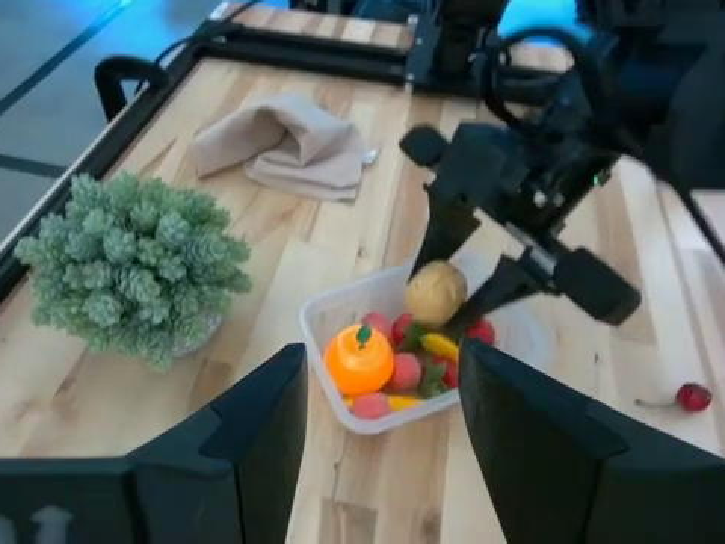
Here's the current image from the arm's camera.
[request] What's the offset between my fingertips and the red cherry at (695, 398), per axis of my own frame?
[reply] 27.5 cm right / 16.6 cm down / 23.3 cm forward
